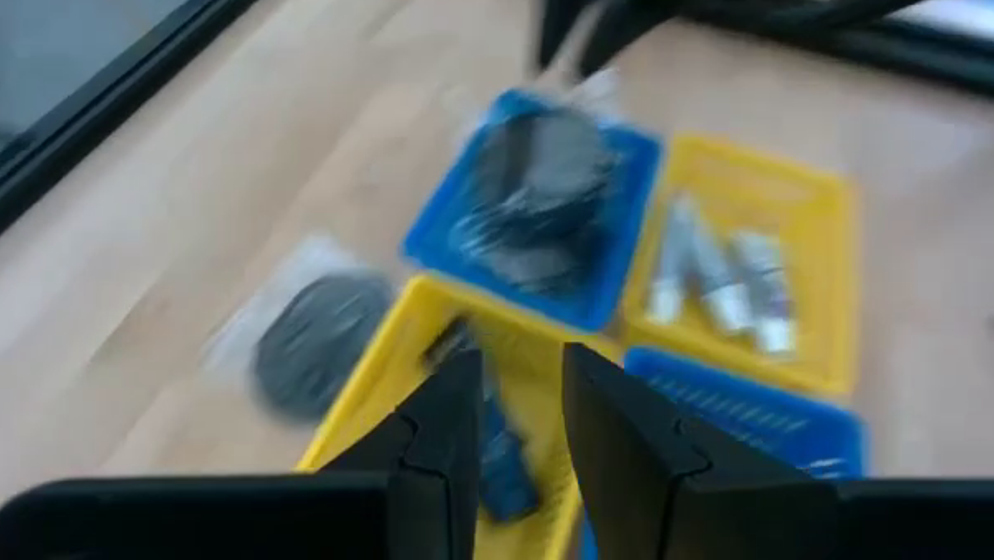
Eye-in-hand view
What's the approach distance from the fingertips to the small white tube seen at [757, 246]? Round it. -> Approximately 0.24 meters
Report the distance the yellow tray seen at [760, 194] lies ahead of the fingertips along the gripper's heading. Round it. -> Approximately 0.25 meters
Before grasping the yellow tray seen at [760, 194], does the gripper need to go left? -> Nope
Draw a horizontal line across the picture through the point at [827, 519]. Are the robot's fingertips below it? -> Nope
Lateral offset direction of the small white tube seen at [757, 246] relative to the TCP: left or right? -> Right
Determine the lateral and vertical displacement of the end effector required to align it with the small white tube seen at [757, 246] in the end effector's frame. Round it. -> Right 0.18 meters, then down 0.05 meters
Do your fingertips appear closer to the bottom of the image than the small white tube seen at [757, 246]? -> Yep
